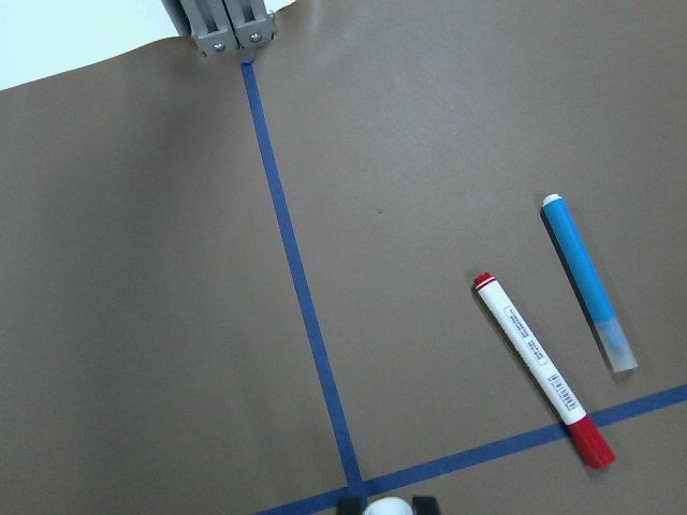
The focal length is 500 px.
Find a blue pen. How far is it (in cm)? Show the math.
Location: (618, 353)
Endpoints: (549, 195), (626, 369)
Size in pixels = √((626 − 549)² + (369 − 195)²) = 190 px
Physical size ≈ 13.2 cm
Depth = focal length × physical size / size in pixels = 500 × 13.2 / 190 = 34.7 cm
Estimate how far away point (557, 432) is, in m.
0.33
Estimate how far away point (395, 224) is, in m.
0.38
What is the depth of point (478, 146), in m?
0.40
